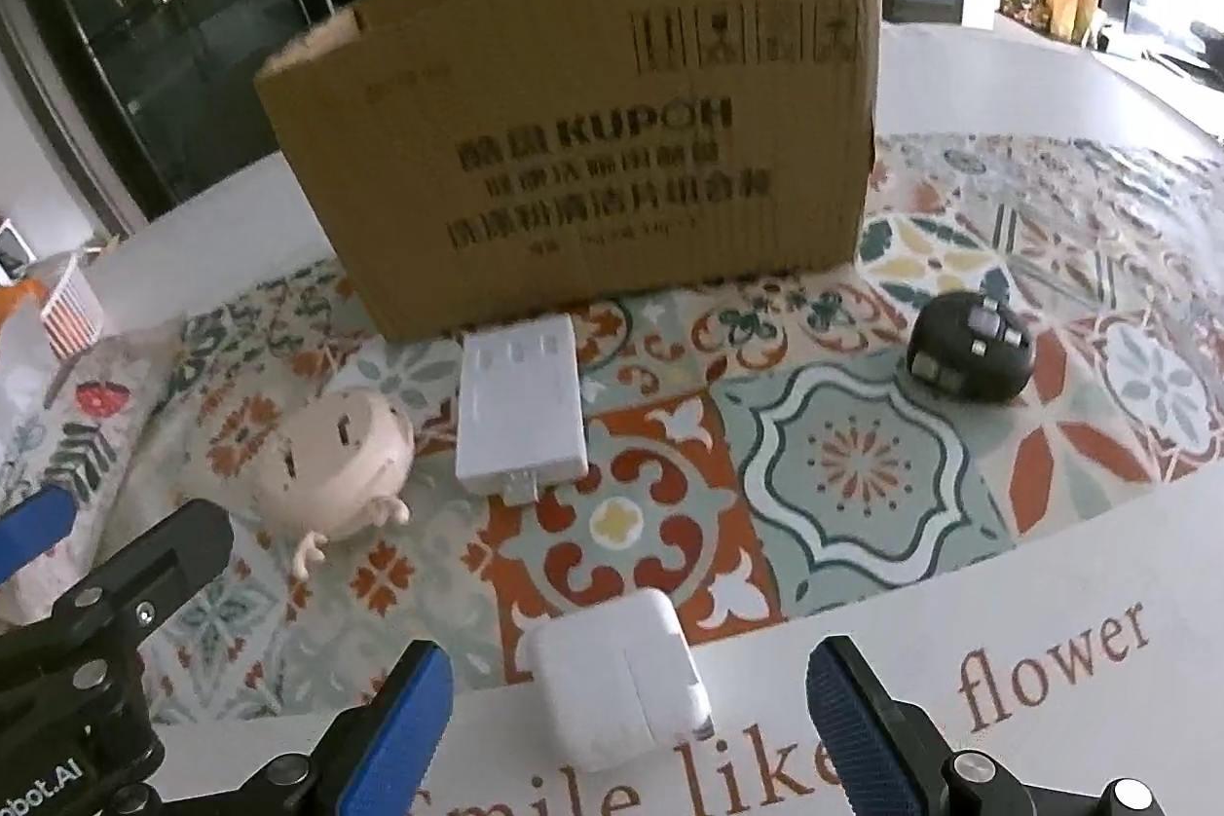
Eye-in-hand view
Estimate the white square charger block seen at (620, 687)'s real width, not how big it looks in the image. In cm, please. ~4.2cm
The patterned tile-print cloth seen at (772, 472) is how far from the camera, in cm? ~21.5cm
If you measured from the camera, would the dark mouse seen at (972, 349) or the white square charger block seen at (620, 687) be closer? The white square charger block
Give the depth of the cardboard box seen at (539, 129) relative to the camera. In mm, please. ~189mm
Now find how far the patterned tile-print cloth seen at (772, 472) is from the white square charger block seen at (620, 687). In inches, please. ~4.0in
